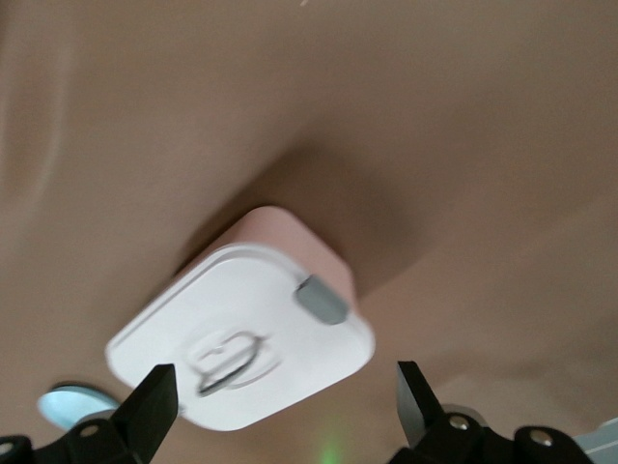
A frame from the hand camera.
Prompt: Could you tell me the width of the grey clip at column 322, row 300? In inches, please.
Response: approx. 1.4 inches

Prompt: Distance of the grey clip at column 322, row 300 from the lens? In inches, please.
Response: approx. 15.7 inches

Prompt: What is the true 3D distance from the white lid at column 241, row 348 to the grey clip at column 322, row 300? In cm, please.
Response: approx. 13.5 centimeters

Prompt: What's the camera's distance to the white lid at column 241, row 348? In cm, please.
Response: approx. 46.0 centimeters

